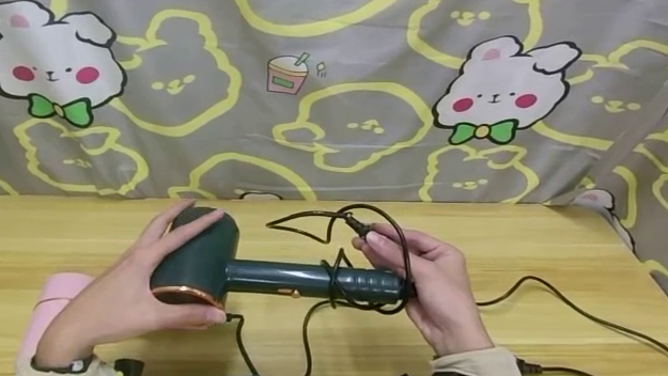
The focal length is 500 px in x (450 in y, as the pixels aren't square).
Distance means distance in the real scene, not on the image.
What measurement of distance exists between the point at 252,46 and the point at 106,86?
20.6cm

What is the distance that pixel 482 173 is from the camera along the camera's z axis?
82.0 centimetres

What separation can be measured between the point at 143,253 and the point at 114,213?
35.4 cm

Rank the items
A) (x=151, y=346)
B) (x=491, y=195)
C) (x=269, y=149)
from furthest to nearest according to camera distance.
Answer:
1. (x=491, y=195)
2. (x=269, y=149)
3. (x=151, y=346)

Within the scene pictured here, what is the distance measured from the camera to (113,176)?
719 millimetres

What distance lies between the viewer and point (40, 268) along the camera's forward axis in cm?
65.8

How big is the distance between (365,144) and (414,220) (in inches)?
6.63

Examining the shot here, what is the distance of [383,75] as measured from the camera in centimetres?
66.5

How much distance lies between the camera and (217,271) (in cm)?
47.3

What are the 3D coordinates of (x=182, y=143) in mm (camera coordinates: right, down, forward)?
(-221, -71, 708)

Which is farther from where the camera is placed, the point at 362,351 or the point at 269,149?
the point at 269,149

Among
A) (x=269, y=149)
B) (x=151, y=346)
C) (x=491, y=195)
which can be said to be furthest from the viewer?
(x=491, y=195)

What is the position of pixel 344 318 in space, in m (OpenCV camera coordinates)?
(0.012, 0.182, 0.658)

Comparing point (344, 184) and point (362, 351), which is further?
point (344, 184)

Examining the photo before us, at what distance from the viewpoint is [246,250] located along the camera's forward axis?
2.373ft

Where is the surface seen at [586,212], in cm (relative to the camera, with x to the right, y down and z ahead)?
(42.1, 4.3, 88.2)

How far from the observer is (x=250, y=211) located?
782mm

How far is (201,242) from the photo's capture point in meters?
0.493

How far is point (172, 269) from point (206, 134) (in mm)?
297

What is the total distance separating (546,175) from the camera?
0.823 metres

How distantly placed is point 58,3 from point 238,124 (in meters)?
0.284

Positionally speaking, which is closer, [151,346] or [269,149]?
[151,346]

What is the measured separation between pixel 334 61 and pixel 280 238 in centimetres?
29.3
